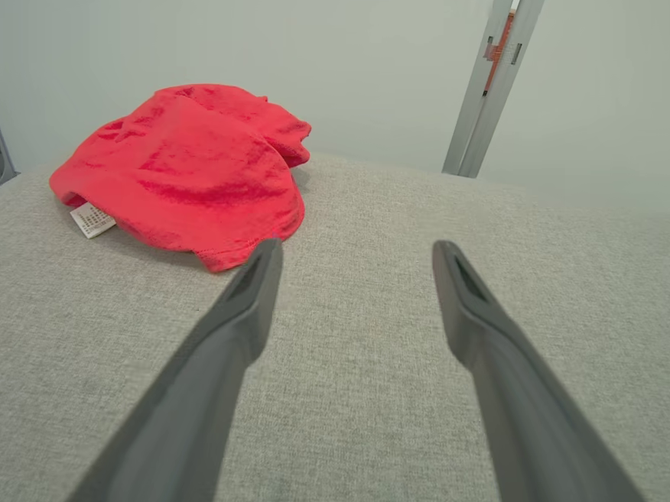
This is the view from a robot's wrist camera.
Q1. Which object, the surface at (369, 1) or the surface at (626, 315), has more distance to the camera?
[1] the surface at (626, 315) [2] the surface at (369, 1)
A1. [2]

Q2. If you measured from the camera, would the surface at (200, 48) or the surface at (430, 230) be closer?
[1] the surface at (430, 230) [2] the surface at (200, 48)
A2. [1]

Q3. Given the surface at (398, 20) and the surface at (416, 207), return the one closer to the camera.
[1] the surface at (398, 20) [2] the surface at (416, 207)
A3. [2]

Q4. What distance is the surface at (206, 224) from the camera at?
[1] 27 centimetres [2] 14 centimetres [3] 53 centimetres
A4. [1]

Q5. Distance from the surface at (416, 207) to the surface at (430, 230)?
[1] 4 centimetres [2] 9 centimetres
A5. [1]

